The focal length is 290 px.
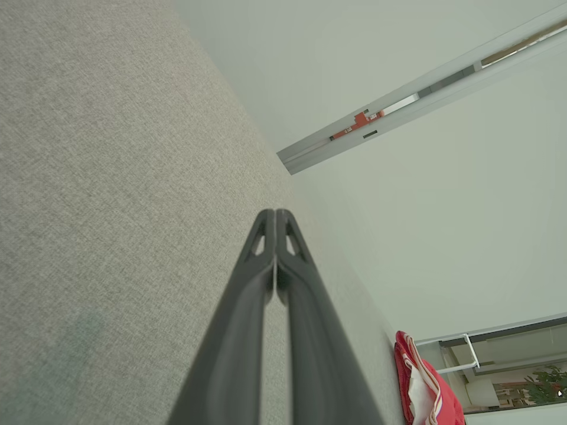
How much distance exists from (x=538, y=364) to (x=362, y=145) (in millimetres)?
3603

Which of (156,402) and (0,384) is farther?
(156,402)

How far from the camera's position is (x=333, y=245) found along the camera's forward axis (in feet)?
1.680

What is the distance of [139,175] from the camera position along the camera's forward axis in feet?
0.641

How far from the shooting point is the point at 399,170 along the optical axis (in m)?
0.766

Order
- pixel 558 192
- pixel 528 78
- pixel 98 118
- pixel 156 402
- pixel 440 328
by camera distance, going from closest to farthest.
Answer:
pixel 156 402 < pixel 98 118 < pixel 528 78 < pixel 558 192 < pixel 440 328

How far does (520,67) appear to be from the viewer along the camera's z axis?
1.954 feet

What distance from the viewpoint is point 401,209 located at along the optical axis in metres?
0.838

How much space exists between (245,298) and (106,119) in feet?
0.608

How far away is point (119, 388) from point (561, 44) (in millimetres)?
876

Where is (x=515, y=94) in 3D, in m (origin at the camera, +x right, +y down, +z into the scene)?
(0.505, -0.256, 0.629)

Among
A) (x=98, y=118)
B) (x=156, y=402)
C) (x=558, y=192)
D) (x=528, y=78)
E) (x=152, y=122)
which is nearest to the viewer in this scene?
(x=156, y=402)

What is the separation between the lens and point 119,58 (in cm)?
21.8

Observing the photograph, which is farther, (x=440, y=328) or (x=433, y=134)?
(x=440, y=328)

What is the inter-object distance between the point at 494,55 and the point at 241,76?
54.1 centimetres

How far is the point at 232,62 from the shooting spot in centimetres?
65.7

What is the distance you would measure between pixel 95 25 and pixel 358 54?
0.554 metres

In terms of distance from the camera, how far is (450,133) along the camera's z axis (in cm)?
69.6

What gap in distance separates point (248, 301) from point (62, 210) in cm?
13.8

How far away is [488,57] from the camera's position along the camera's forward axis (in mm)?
598

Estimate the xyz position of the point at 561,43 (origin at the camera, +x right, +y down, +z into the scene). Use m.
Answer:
(0.555, -0.335, 0.562)

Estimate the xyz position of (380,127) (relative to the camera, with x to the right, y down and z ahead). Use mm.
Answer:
(236, -208, 708)

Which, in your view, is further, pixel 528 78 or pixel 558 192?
pixel 558 192
